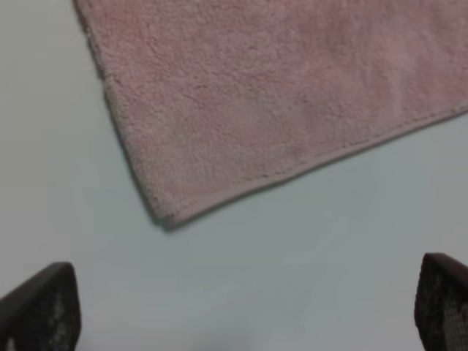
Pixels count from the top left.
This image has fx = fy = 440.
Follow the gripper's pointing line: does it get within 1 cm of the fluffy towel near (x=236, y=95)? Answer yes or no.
no
